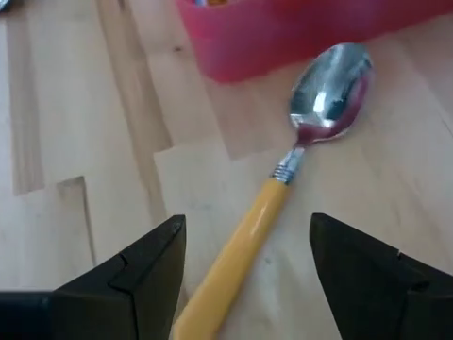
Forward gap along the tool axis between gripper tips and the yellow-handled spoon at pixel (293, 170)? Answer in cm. 6.8
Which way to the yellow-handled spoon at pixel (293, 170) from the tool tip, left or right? right
